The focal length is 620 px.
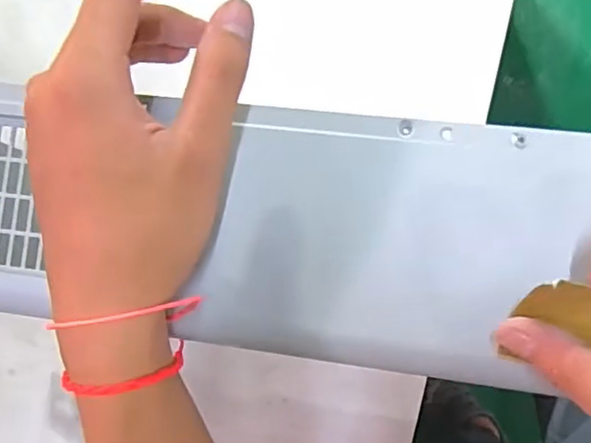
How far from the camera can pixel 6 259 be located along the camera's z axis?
307 mm

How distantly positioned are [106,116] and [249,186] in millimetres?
78

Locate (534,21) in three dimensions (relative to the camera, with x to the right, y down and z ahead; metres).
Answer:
(0.538, -0.442, 1.444)

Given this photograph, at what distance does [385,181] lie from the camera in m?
0.28

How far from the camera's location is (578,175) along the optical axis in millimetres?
265

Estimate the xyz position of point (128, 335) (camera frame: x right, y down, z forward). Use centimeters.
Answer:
(-6.6, 4.6, 23.7)

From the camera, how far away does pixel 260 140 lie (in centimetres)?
29.0

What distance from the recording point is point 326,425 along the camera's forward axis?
1.892 ft

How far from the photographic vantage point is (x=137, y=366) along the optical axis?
0.800ft

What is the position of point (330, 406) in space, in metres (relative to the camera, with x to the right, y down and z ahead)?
(0.033, 0.181, 0.578)

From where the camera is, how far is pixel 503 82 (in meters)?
1.40

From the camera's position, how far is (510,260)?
26.5cm

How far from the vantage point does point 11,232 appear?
0.31m

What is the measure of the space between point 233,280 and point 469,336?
108mm

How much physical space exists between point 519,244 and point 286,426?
0.38 metres
